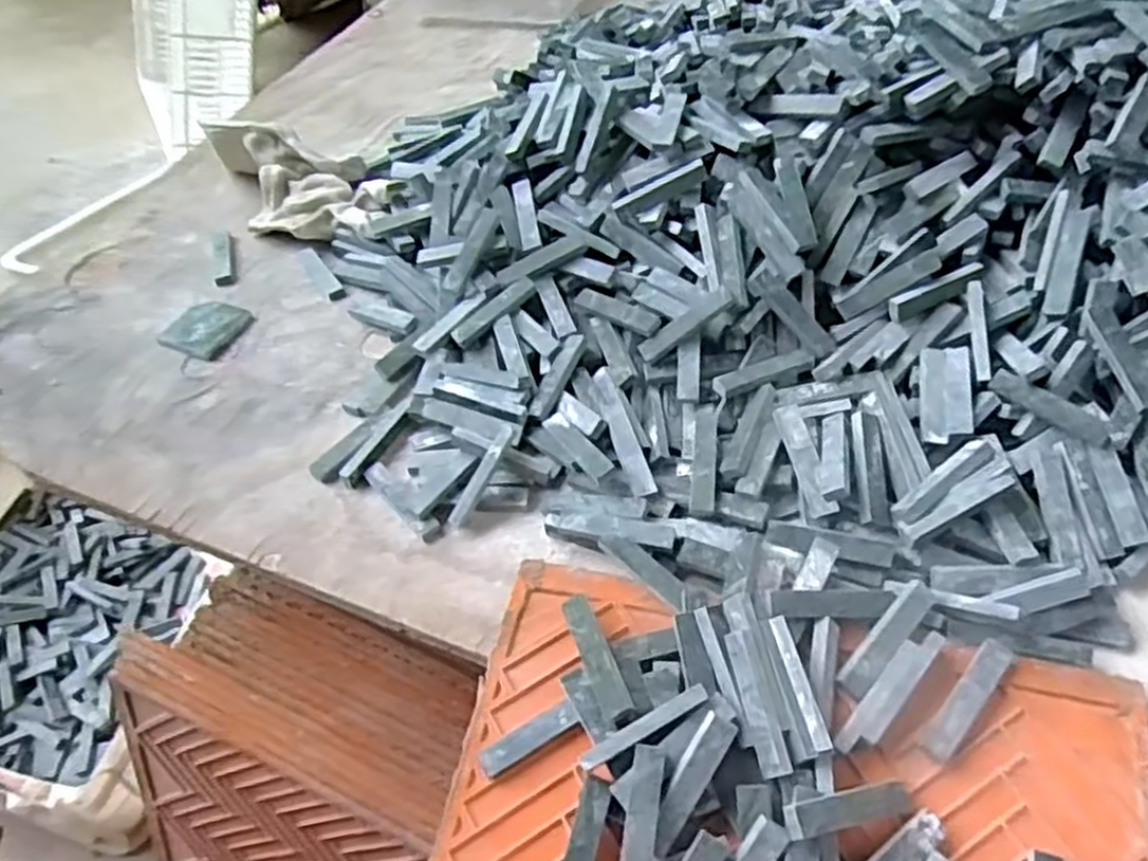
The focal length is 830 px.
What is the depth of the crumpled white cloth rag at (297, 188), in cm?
66.0
